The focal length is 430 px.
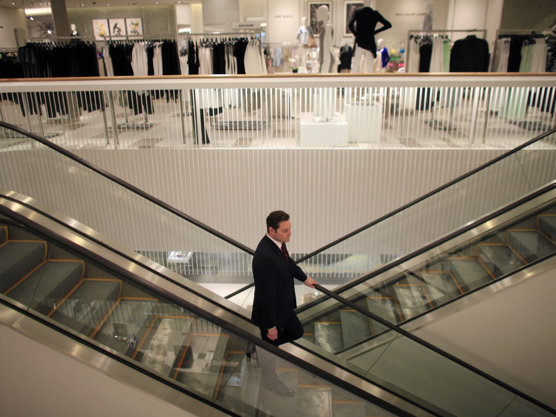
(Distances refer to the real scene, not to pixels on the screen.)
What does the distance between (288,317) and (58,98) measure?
4159mm

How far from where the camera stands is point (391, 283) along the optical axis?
3630 mm

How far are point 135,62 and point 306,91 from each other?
11.3 feet

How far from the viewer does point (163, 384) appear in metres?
2.45

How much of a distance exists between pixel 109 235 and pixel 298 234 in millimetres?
2261

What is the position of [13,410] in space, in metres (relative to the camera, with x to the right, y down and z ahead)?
(-1.53, 1.17, 2.51)

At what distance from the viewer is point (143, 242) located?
208 inches

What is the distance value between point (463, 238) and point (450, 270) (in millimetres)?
301

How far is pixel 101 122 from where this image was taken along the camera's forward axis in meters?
5.43

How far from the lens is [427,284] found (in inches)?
145

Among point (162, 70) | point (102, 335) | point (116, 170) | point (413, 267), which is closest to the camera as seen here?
point (102, 335)

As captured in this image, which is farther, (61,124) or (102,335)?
(61,124)

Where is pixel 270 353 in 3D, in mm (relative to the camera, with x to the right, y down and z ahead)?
(-42, 824, 2433)

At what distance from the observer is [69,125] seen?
17.8 ft

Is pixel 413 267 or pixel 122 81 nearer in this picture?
pixel 413 267

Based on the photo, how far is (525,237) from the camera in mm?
3543

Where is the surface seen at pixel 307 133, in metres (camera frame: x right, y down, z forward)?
(0.36, -0.91, 5.22)

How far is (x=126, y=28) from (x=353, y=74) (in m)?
7.80

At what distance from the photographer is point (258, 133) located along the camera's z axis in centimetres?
533

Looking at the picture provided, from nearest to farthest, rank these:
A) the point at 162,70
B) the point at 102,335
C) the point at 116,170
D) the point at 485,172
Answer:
1. the point at 102,335
2. the point at 485,172
3. the point at 116,170
4. the point at 162,70

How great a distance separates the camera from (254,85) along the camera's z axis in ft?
16.4

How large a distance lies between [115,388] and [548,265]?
3382mm

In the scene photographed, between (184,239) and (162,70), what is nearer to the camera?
(184,239)
